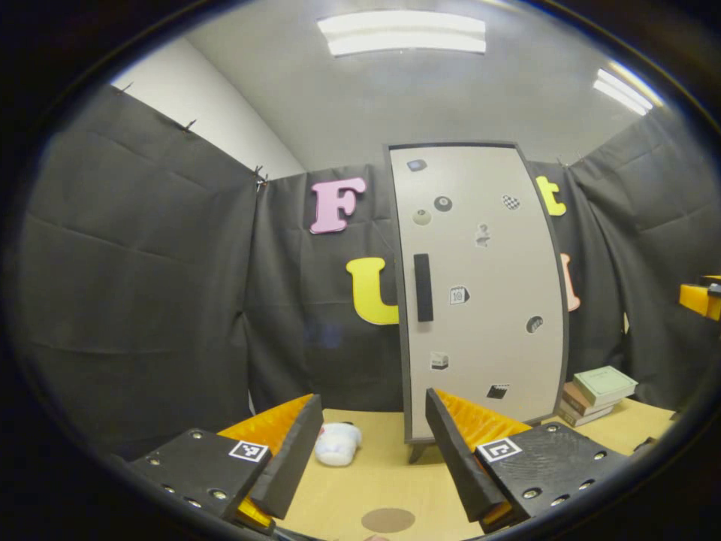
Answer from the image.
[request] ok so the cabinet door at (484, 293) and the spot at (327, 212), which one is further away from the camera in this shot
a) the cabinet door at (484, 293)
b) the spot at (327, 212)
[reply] b)
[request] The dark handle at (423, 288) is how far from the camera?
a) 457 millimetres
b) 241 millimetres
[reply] a)
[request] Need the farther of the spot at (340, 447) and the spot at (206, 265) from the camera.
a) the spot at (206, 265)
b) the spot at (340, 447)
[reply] a)
